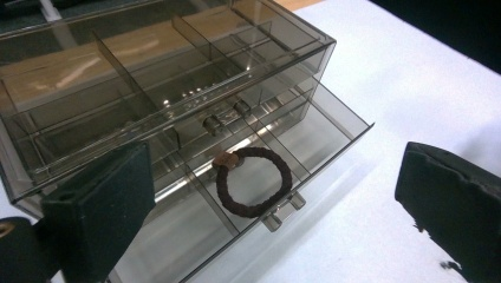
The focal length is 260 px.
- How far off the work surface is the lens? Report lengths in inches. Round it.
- Approximately 9 inches
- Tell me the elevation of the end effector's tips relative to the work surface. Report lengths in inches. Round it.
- Approximately 5 inches
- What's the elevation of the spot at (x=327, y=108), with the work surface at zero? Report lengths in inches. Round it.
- Approximately 2 inches
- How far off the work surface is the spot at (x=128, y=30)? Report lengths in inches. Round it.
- Approximately 4 inches
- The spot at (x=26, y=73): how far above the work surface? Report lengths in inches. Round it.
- Approximately 3 inches
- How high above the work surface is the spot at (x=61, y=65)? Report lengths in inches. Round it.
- Approximately 3 inches
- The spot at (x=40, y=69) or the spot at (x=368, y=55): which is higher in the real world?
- The spot at (x=40, y=69)
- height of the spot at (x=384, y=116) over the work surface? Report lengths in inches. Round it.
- Approximately 0 inches
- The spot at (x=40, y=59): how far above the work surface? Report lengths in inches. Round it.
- Approximately 3 inches
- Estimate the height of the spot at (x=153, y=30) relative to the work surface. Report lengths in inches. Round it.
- Approximately 3 inches
